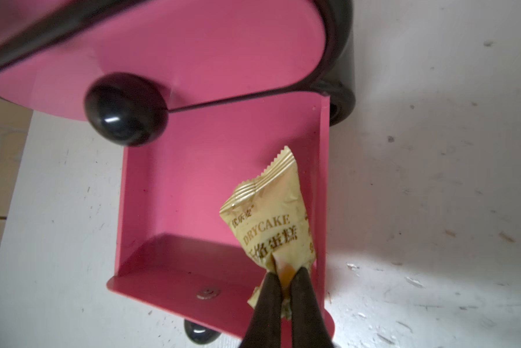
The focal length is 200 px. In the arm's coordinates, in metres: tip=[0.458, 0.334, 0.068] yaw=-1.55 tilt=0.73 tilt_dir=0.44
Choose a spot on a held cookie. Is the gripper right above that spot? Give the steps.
Held cookie: at (271, 219)
Where the gripper would land: (284, 283)
Error right in the image ≈ -0.002 m
Error up in the image ≈ 0.029 m
Image right, in the arm's axes = (cos(yaw), sin(yaw)) = (cos(-1.55), sin(-1.55)) = (0.021, -1.000)
Image up, in the arm's axes = (-sin(yaw), cos(yaw)) = (1.000, 0.021)
Move = error right × image right + error up × image up = -0.002 × (0.021, -1.000) + 0.029 × (1.000, 0.021) = (0.029, 0.003) m
Goal = tip + move = (0.458, 0.334) + (0.029, 0.003) = (0.487, 0.337) m
Distance to move = √(0.029² + 0.003²) = 0.029 m
Lined up (within 0.02 m)? 0.029 ≥ 0.02, so no
